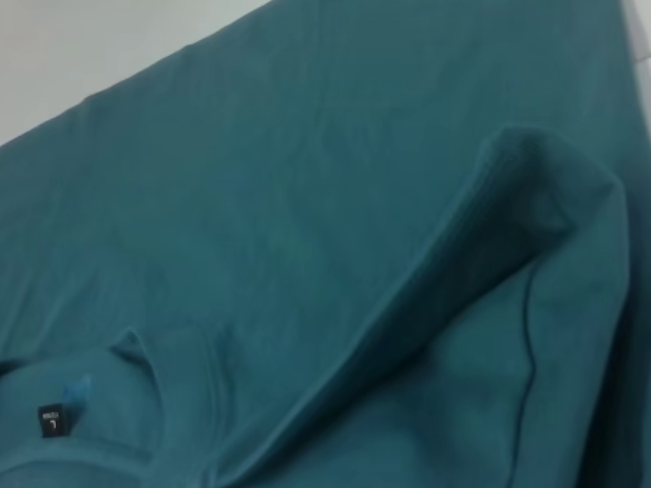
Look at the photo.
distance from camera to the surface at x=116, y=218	48.7 centimeters
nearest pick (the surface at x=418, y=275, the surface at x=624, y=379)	The surface at x=624, y=379
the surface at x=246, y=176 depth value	44.2 centimeters
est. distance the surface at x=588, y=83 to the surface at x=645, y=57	2.3 centimeters
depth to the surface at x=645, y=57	34.5 centimeters
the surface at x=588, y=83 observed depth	35.1 centimeters
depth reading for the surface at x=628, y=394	25.3 centimeters
